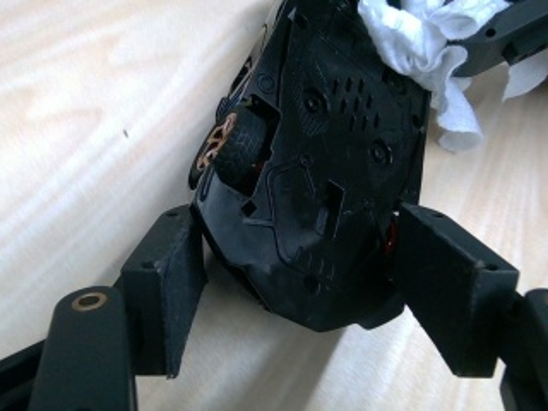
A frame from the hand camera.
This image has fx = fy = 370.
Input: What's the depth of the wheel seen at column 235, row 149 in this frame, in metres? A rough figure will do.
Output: 0.08m or so.
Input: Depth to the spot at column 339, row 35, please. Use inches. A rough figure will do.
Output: Depth: 4in.
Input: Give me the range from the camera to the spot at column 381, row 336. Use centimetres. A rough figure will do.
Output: Maybe 12cm.
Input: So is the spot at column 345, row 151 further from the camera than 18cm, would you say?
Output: no
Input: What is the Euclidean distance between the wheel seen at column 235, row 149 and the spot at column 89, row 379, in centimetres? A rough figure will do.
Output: ~5cm
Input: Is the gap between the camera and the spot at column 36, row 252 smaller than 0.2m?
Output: yes
